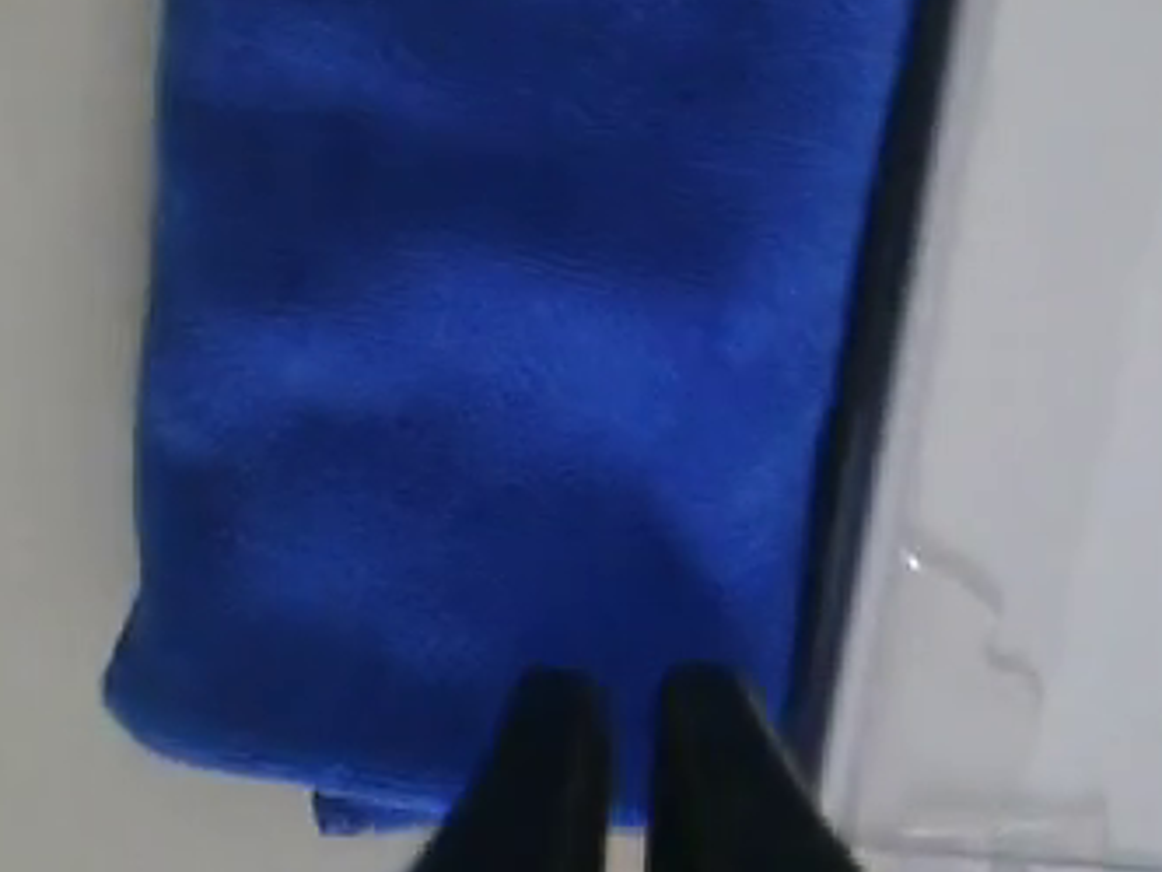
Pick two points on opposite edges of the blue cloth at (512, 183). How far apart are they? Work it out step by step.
True span ≈ 7.9 cm
Opposite edges: (157, 158), (862, 209)
Apparent span = √((862 - 157)² + (209 - 158)²) = 707 px
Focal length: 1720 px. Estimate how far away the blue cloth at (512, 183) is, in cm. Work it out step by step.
Depth = focal length · true span / apparent span = 1720 · 7.9 / 707 = 19.2 cm
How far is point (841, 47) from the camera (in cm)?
18.6
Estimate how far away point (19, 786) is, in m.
0.230
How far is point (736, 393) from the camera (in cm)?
19.9
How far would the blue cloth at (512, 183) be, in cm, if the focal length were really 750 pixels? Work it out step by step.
Depth = focal length · true span / apparent span = 750 · 7.9 / 707 = 8.4 cm
